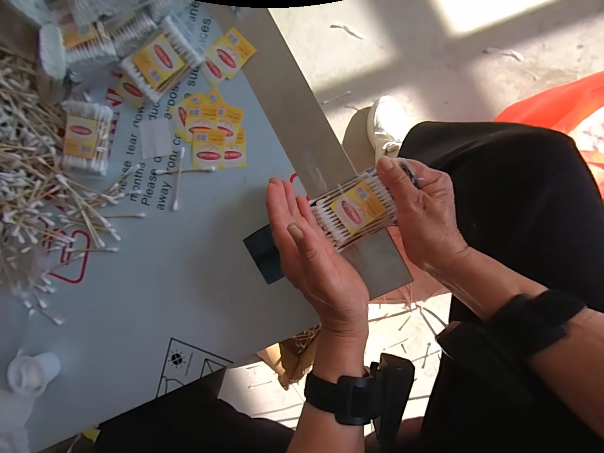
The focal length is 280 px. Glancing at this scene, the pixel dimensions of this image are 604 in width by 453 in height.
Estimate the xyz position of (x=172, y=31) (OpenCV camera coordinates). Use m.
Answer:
(-0.140, -0.210, 0.299)

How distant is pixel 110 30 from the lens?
0.308 meters

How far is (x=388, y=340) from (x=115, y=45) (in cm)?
80.3

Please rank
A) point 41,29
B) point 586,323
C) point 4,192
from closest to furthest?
point 586,323, point 41,29, point 4,192

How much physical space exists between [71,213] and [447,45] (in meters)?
0.842

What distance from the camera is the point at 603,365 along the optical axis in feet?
0.619

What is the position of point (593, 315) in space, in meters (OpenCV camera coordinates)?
(0.205, 0.063, 0.205)

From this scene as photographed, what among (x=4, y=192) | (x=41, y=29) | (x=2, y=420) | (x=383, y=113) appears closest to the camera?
(x=41, y=29)

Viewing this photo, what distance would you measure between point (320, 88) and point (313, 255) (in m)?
0.654

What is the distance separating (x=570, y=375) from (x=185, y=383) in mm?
372

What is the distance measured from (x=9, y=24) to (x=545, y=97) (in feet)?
2.479

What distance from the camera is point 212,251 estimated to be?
1.107 ft

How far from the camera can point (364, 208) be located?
0.289 meters

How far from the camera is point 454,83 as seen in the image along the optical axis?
0.697 metres

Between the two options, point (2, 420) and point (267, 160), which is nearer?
point (267, 160)

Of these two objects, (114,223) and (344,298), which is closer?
(344,298)

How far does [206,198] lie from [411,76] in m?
0.646

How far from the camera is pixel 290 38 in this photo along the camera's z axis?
2.581ft

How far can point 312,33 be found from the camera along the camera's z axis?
0.755 metres

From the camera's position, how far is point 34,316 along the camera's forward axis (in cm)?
36.4

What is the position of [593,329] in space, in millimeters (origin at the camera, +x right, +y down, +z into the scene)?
(199, 70, 198)

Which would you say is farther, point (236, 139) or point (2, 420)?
point (2, 420)

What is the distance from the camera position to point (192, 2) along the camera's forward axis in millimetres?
312
